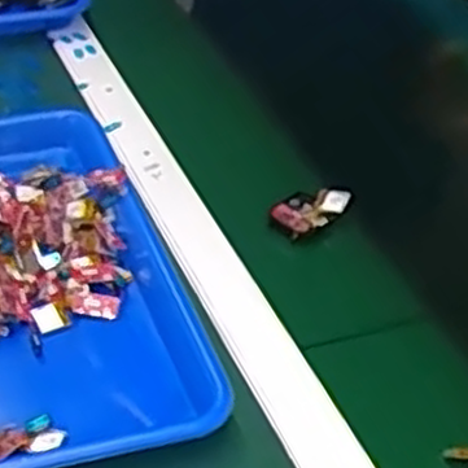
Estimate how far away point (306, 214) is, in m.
0.675
